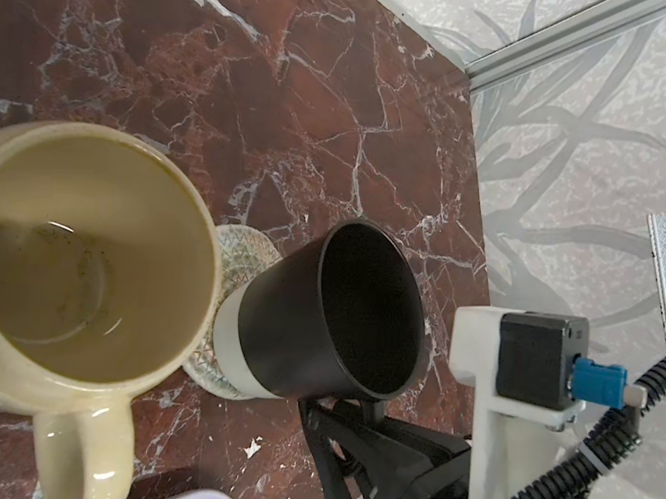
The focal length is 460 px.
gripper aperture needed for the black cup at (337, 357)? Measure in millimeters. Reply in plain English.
Side to side, the width of the black cup at (337, 357) is about 105 millimetres.
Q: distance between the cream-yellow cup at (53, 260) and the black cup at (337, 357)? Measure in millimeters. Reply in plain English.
The vector from the cream-yellow cup at (53, 260) to the black cup at (337, 357) has a length of 142 millimetres.
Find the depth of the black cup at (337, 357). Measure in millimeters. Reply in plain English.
The estimated depth of the black cup at (337, 357) from the camera is 212 millimetres.
